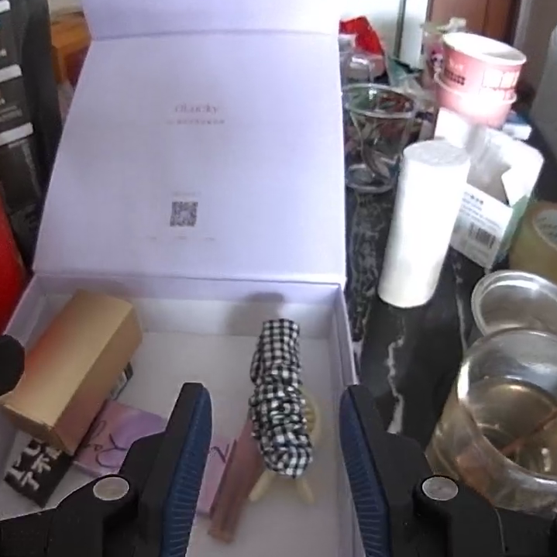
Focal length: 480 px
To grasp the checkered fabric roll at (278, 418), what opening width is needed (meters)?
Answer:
0.029 meters or so.
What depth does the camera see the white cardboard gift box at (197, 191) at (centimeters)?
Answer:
33.0 centimeters from the camera.
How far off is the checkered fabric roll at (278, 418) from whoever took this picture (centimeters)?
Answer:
Around 24.0 centimeters.
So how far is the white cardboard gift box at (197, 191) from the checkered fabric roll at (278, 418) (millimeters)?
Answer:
They're about 170 millimeters apart.
